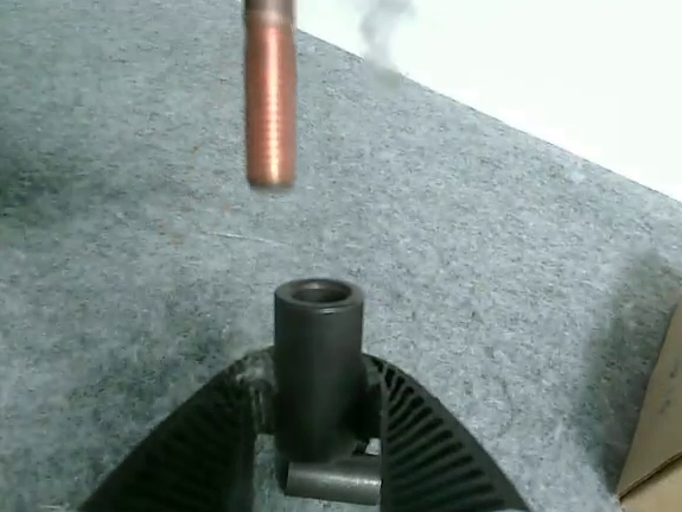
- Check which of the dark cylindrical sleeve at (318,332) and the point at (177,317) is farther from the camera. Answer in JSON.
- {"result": "point at (177,317)"}
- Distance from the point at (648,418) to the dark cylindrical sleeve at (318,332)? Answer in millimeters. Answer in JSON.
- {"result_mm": 209}
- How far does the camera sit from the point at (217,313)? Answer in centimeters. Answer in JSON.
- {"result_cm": 24.8}
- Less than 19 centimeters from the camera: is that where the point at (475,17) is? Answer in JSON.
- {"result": false}
